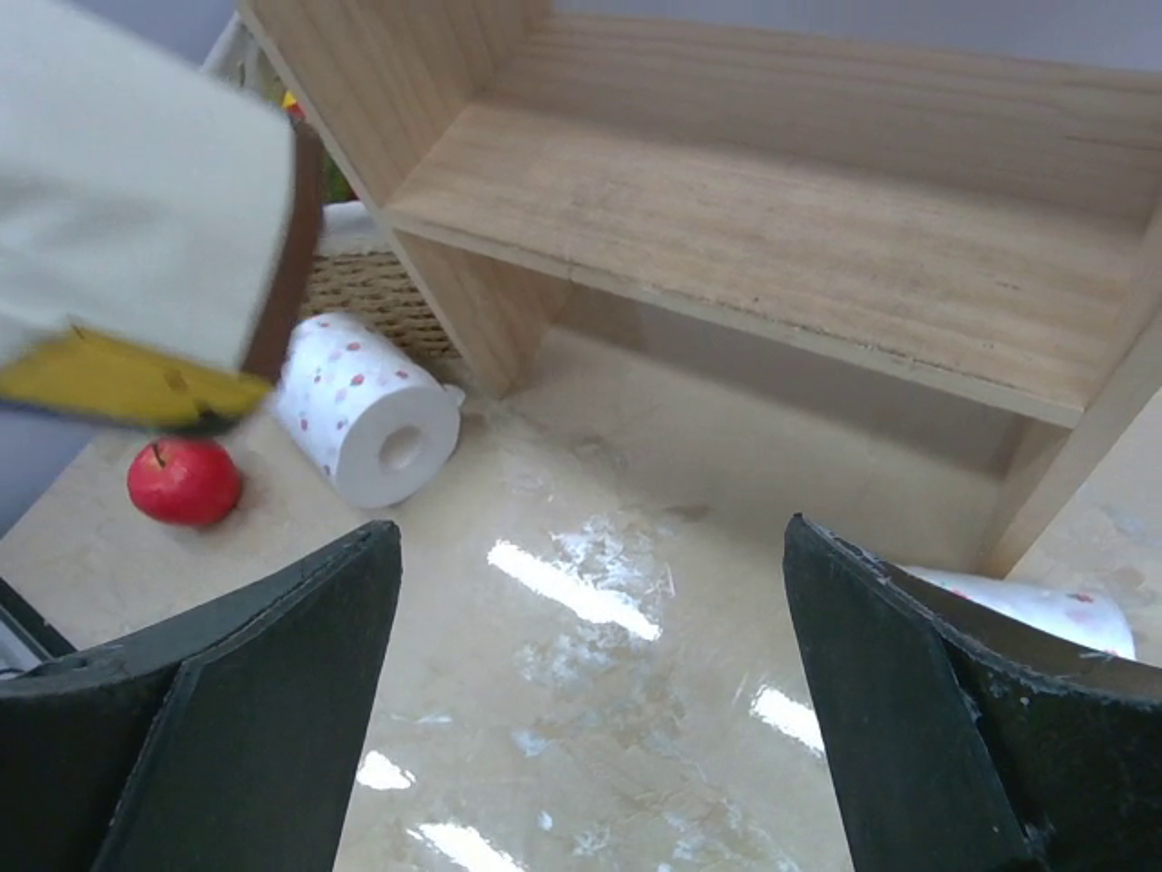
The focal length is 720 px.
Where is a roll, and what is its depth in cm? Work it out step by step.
Location: (365, 413)
Edge pixels: (319, 468), (400, 352)
Size in pixels = sqrt((400 - 319)^2 + (468 - 352)^2) = 141 px
True size ≈ 10.4 cm
Depth = focal length * true size / size in pixels = 720 * 10.4 / 141 = 53.1 cm
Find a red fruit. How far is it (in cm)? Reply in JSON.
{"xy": [184, 480], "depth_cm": 56.2}
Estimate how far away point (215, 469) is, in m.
0.579
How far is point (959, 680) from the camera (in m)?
0.075
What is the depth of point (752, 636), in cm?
46.4
